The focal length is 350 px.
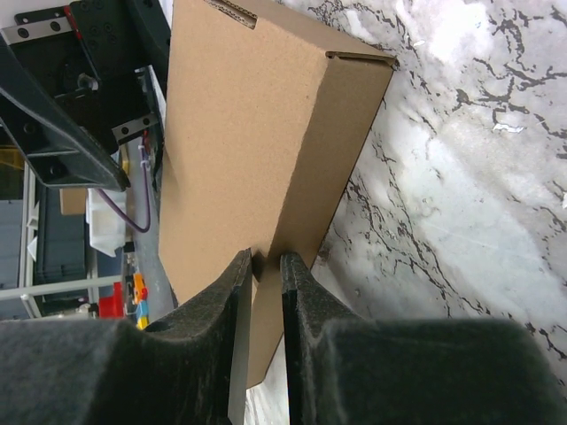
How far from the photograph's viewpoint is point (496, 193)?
8.8 centimetres

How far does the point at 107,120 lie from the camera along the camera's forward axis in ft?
0.87

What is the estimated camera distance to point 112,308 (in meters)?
1.10

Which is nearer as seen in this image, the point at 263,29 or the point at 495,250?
the point at 495,250

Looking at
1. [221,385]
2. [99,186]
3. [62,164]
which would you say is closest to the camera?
[221,385]

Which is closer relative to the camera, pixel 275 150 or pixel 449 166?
pixel 449 166

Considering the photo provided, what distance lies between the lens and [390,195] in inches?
4.71

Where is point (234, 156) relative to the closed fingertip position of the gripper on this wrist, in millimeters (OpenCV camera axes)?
(-15, -43, 2)

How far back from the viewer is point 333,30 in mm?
131

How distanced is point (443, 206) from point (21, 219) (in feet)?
10.29

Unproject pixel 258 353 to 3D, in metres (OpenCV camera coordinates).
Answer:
(-0.015, 0.077, 0.192)

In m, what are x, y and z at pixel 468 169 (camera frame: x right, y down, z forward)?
(0.050, -0.012, 0.094)

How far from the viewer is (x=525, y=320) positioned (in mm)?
84

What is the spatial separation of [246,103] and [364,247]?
0.07m

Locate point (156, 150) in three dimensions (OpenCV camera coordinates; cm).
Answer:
(-17.9, -8.9, 48.4)

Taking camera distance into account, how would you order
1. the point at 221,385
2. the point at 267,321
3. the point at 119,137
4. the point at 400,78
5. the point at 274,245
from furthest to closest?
the point at 119,137 → the point at 267,321 → the point at 274,245 → the point at 400,78 → the point at 221,385

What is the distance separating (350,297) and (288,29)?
0.10m

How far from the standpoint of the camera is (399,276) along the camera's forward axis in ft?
0.39

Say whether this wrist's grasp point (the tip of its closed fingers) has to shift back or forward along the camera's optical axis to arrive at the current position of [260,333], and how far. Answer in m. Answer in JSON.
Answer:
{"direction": "forward", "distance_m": 0.028}

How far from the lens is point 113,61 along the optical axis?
0.836 ft

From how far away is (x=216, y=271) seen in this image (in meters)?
0.18

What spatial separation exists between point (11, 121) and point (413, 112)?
235 mm

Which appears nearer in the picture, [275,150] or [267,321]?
[275,150]

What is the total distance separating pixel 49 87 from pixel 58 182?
0.07m

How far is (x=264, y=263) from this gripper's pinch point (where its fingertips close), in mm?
7

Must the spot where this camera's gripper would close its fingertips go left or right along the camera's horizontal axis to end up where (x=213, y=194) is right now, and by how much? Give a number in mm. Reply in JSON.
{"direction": "left", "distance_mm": 29}

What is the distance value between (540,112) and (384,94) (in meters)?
0.05
